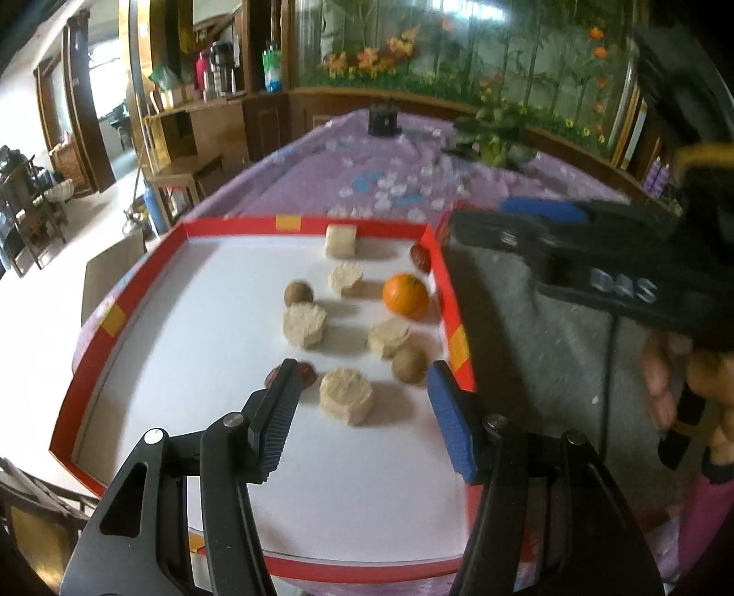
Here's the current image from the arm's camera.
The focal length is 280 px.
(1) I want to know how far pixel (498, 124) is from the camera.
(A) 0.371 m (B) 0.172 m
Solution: (A) 0.371 m
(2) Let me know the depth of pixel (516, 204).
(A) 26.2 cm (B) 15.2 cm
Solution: (B) 15.2 cm
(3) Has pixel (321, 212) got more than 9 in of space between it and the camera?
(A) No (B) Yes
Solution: (B) Yes
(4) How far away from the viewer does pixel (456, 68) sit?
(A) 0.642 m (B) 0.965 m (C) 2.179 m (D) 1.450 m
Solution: (B) 0.965 m
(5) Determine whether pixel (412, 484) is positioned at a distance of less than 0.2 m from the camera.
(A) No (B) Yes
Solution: (B) Yes
